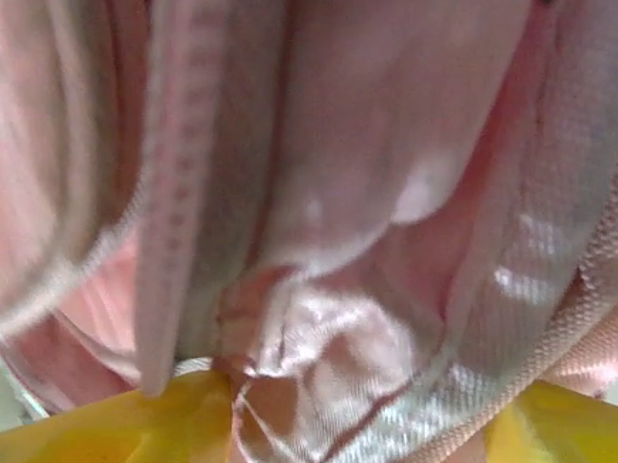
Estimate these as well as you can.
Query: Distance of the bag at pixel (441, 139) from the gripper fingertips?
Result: about 5 cm
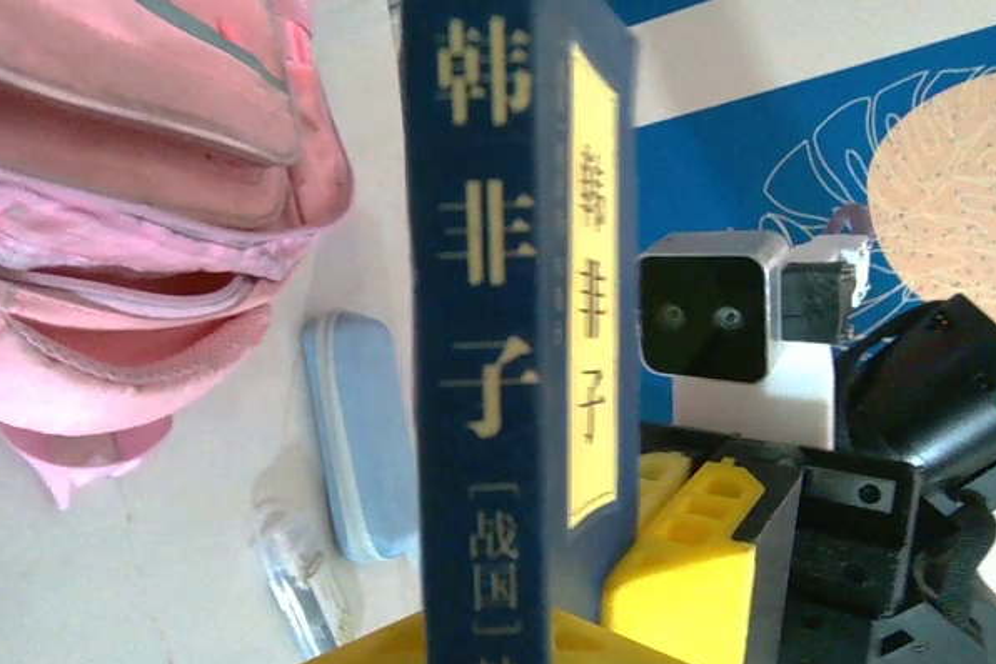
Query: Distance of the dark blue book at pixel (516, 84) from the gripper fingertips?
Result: about 7 cm
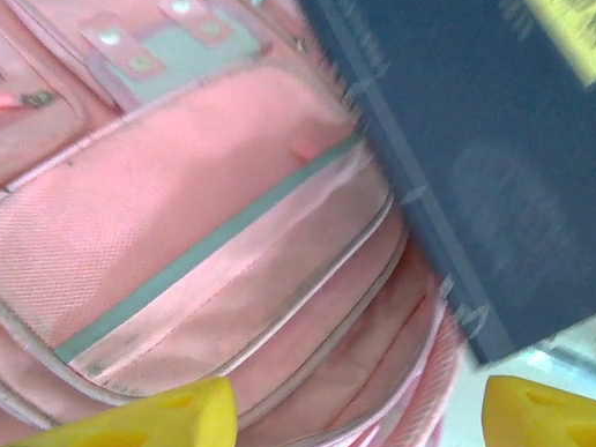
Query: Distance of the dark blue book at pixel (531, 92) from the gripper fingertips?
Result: about 14 cm
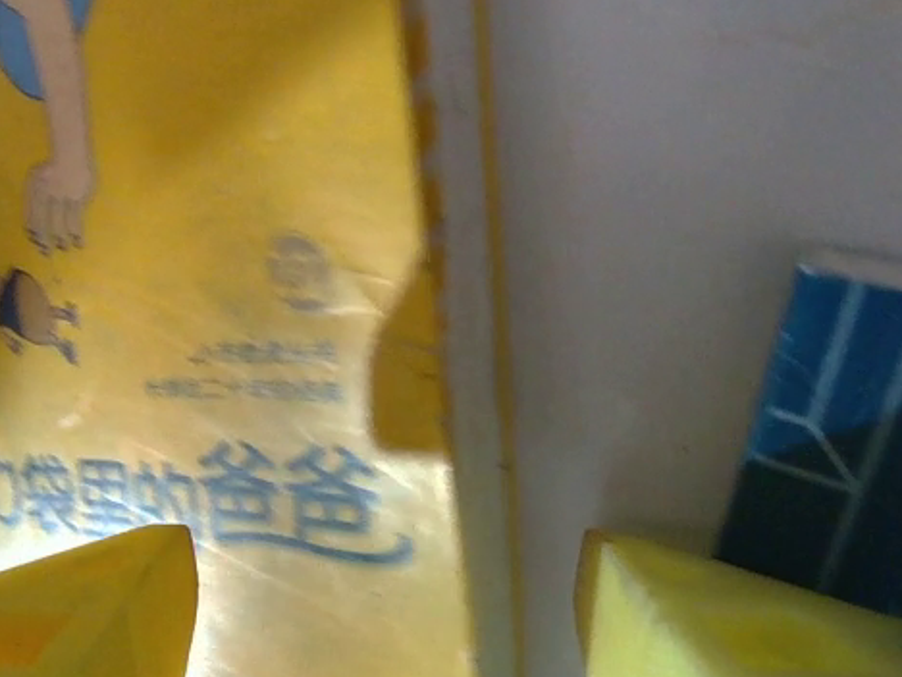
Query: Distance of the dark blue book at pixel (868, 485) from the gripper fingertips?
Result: about 5 cm
